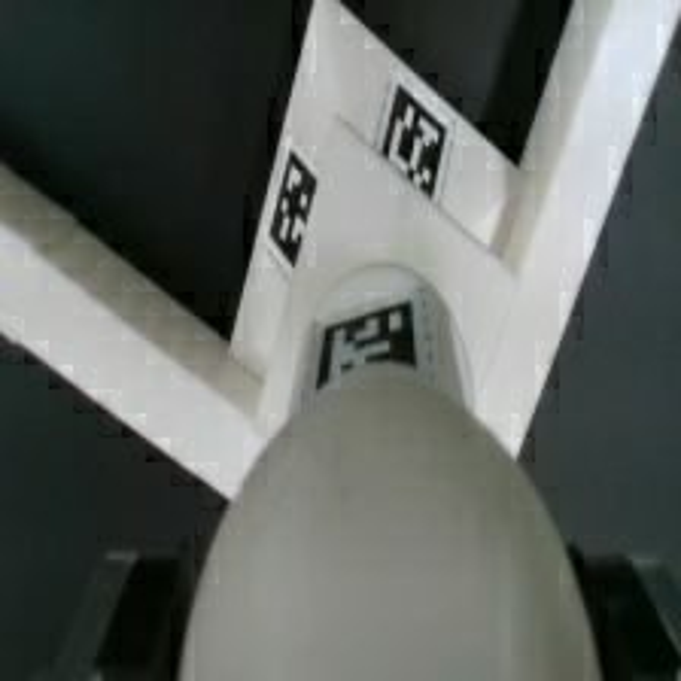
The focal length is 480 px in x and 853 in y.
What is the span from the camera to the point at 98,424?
0.671ft

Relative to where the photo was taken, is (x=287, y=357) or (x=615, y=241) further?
(x=615, y=241)

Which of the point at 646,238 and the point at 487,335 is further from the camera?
the point at 646,238

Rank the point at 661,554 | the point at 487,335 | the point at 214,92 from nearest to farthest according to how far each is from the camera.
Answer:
the point at 487,335 → the point at 214,92 → the point at 661,554

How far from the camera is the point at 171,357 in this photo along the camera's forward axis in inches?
6.61

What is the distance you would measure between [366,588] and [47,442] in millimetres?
195

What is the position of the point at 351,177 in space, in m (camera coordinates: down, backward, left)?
(-0.023, -0.126, -0.002)

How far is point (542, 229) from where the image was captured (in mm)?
163

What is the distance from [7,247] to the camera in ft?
0.53

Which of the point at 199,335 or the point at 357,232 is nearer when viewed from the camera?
the point at 357,232

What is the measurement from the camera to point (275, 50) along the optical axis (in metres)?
0.18

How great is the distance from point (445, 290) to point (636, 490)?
13.8 cm

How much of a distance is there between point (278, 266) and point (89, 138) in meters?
0.08

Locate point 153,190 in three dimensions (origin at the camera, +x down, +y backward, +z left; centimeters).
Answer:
(-3.2, -18.8, 7.5)

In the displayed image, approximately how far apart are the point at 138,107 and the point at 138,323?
4.9 centimetres

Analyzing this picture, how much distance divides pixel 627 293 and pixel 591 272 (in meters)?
0.02

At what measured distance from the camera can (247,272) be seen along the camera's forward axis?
0.19 metres

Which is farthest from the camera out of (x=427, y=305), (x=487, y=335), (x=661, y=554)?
(x=661, y=554)

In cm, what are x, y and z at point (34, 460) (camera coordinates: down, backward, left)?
(3.0, -20.7, 13.3)

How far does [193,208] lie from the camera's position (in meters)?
0.19

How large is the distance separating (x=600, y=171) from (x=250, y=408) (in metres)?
0.13

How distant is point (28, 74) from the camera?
18.0cm

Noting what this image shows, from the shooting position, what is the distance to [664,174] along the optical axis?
0.626 ft
